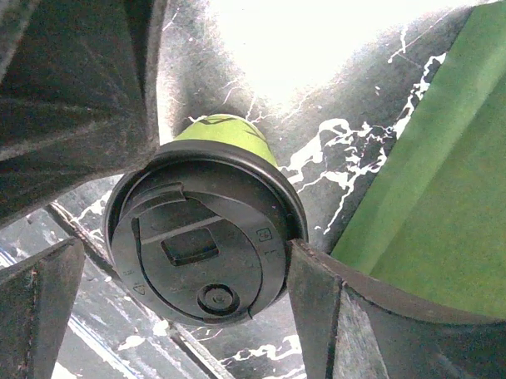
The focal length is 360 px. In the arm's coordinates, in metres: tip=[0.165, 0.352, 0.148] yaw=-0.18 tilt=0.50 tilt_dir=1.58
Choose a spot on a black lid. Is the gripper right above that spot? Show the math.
Black lid: at (205, 216)
Spot straight below the gripper: (181, 245)
Offset right in the picture ≈ 0.011 m
Offset up in the picture ≈ 0.018 m
Picture right, in the arm's axes = (cos(yaw), sin(yaw)) = (cos(-0.18), sin(-0.18)) = (0.984, -0.179)
Picture up, in the arm's axes = (-sin(yaw), cos(yaw)) = (0.179, 0.984)
Move = offset right * picture right + offset up * picture up = 0.011 * (0.984, -0.179) + 0.018 * (0.179, 0.984) = (0.014, 0.016) m
Target = tip + move = (0.165, 0.352) + (0.014, 0.016) = (0.179, 0.368) m
Length of the move = sqrt(0.014^2 + 0.016^2) = 0.021 m
Lined up (within 0.02 m)? 0.021 >= 0.02, so no
